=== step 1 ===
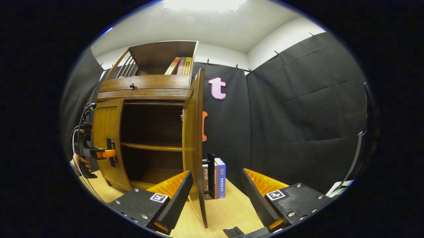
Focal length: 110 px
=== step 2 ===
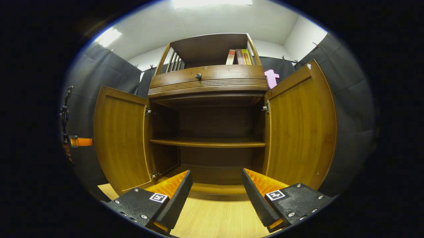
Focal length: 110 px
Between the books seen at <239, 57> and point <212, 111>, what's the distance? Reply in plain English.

I get 0.517 m.

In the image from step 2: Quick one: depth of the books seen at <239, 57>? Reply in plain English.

The camera is 0.595 m from the books seen at <239, 57>.

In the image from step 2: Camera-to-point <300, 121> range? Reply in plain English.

Maybe 0.199 m.

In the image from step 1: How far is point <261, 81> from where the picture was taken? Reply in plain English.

About 1.038 m.

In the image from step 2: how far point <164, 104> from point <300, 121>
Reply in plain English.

About 0.655 m.

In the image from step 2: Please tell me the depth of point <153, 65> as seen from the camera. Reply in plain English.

1.069 m.

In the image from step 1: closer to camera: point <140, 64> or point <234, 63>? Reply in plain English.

Point <140, 64>, by the look of it.

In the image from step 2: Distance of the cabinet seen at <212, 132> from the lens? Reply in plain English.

The cabinet seen at <212, 132> sits about 0.818 m away.

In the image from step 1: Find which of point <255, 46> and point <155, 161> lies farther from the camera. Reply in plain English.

Point <255, 46> is farther.

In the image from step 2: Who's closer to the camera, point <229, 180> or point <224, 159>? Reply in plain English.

Point <229, 180> is in front.

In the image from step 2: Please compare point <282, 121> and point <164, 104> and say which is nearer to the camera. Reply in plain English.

Point <282, 121>, it seems.

